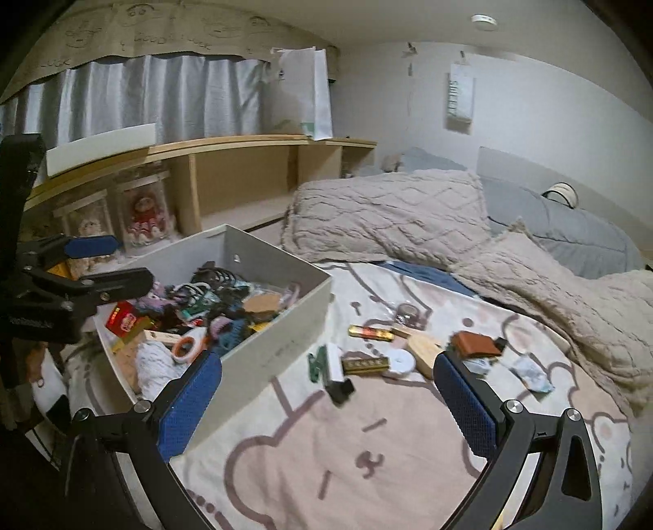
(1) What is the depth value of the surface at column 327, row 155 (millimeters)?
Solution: About 1049 mm.
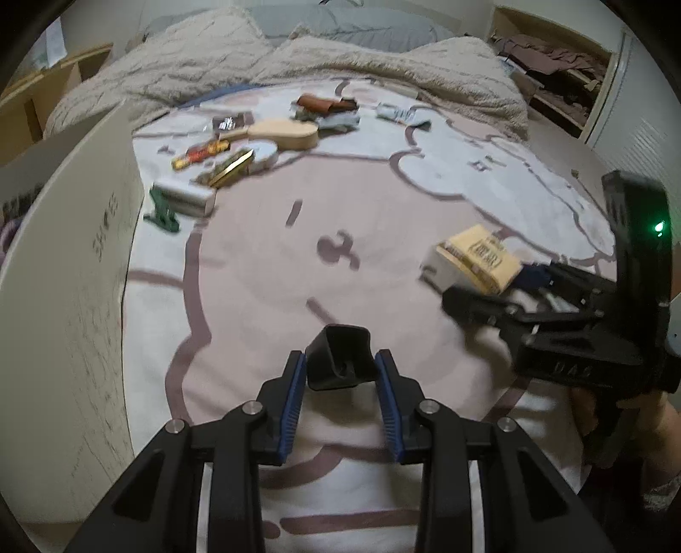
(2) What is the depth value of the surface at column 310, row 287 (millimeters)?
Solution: About 170 mm.
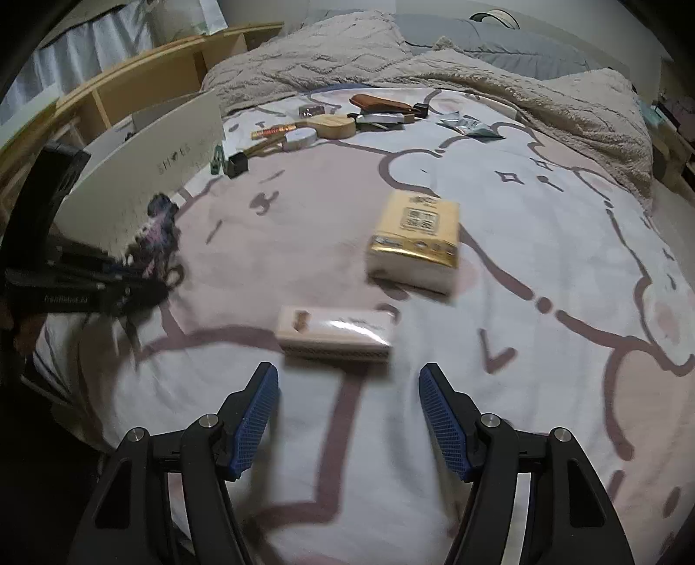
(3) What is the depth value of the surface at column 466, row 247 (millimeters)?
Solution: About 180 mm.
